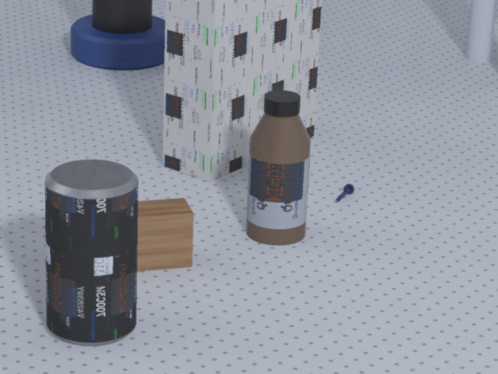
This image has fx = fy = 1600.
* **closest between the can and the bottle:** The can
